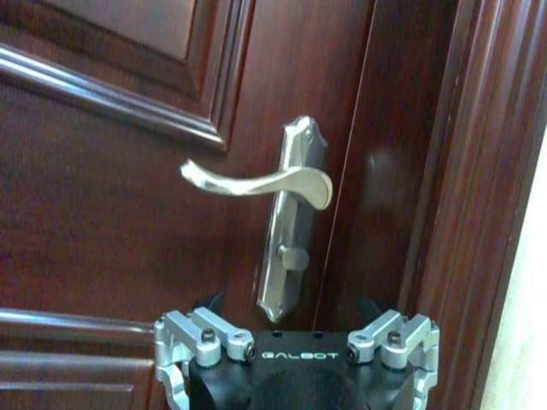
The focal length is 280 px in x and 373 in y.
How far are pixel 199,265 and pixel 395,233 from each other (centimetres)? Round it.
Roughly 17 cm in a straight line.
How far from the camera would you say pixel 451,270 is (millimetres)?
Estimated at 196 mm.
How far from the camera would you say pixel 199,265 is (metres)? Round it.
It's about 0.26 m away.
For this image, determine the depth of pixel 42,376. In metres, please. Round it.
It's roughly 0.23 m from the lens.
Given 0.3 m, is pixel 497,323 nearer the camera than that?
Yes
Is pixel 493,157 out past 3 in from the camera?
Yes
